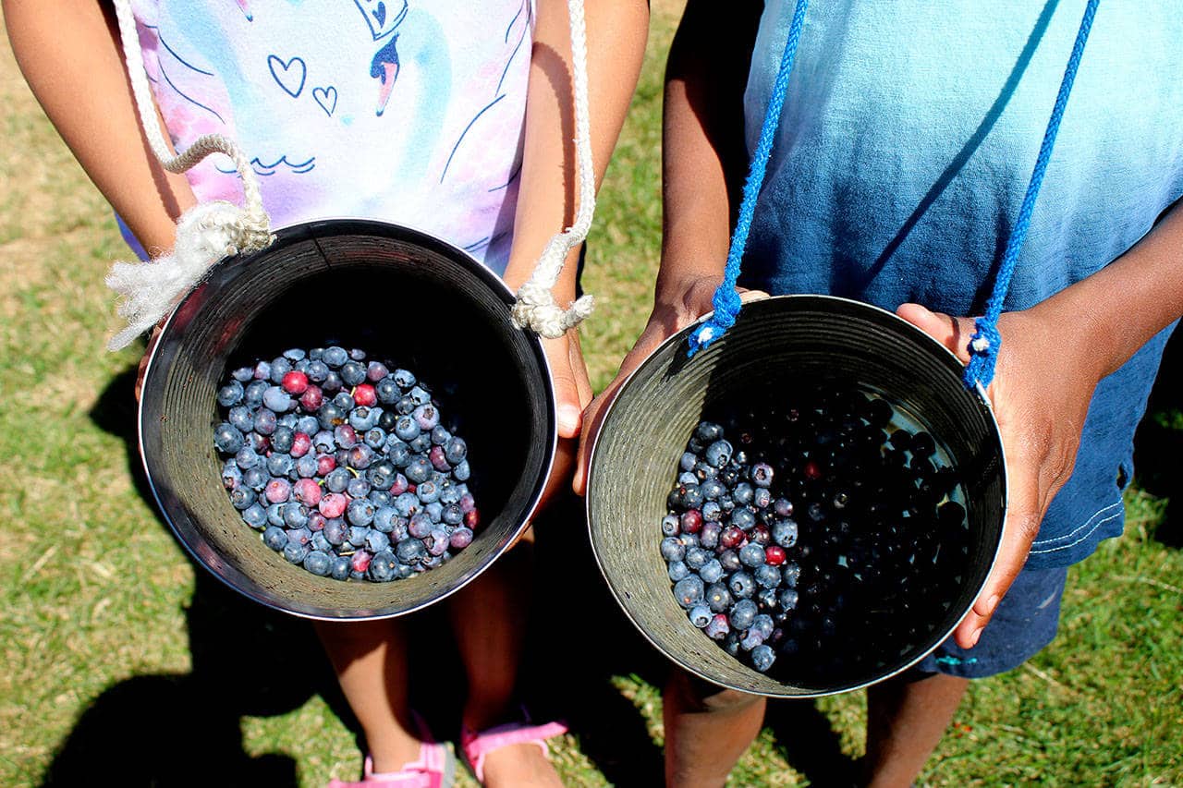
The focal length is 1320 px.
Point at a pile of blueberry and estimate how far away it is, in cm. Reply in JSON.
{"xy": [814, 534], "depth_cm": 56.9}
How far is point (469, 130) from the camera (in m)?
0.607
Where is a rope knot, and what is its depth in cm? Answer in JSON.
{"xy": [548, 311], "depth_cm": 49.4}
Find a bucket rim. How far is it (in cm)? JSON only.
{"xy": [803, 297], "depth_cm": 50.8}
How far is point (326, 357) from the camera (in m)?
0.591
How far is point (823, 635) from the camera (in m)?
0.555
